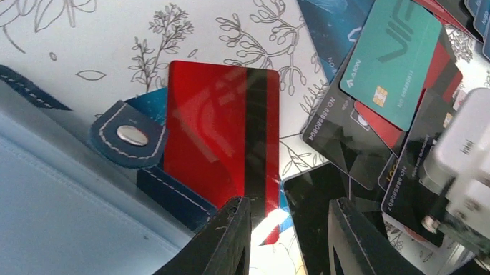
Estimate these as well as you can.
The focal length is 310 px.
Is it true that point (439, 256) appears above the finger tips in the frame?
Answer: no
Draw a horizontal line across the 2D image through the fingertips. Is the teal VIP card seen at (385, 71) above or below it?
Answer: above
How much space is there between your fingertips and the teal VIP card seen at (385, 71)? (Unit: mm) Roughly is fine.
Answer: 123 mm
